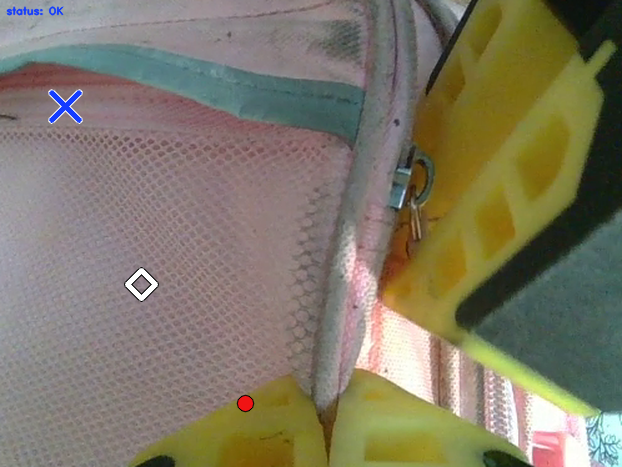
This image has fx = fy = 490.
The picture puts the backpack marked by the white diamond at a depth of 109 mm.
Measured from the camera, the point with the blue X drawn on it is 129 mm away.
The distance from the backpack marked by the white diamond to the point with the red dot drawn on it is 43 mm.
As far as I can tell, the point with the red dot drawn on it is 79 mm from the camera.
